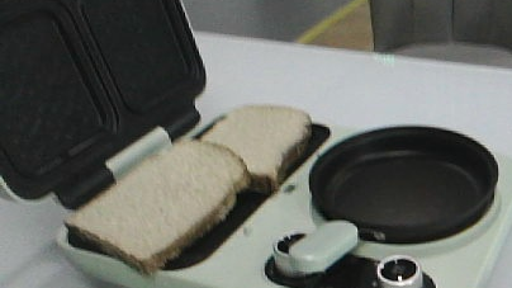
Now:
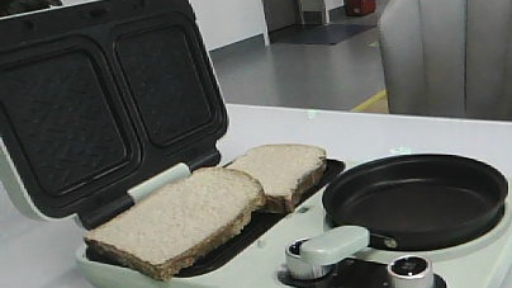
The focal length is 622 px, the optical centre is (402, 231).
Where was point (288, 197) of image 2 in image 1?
[273, 176]
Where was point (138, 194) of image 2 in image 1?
[117, 167]
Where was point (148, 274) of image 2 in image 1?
[134, 267]
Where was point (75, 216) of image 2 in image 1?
[52, 194]
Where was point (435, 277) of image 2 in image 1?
[424, 277]
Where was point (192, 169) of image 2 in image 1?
[171, 135]
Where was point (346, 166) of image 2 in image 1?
[332, 135]
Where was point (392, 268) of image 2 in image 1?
[381, 271]
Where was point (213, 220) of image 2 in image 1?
[197, 205]
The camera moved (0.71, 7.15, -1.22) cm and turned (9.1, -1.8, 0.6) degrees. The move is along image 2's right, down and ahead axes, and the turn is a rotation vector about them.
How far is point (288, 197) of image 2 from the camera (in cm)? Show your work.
In image 1: (273, 176)
Lens distortion: small
With the camera's turn undone = (273, 176) rotated by (-9.1, 1.8, -0.6) degrees = (293, 276)
Disparity in y = 276 - 197 = 79 px
Pixels from centre = 276 - 231 = 45 px
Depth = (focal length * move down - pixels from centre * move ahead) / disparity = (622 * 7.15 - 45 * (-1.22)) / 79 = (4447.3 - (-54.9)) / 79 = 4502.2 / 79 = 57.0 cm
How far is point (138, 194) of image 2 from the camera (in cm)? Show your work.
In image 1: (117, 167)
Lens distortion: small
With the camera's turn undone = (117, 167) rotated by (-9.1, 1.8, -0.6) degrees = (141, 269)
Disparity in y = 269 - 194 = 75 px
Pixels from centre = 269 - 231 = 38 px
Depth = (focal length * move down - pixels from centre * move ahead) / disparity = (622 * 7.15 - 38 * (-1.22)) / 75 = (4447.3 - (-46.36)) / 75 = 4493.66 / 75 = 59.9 cm
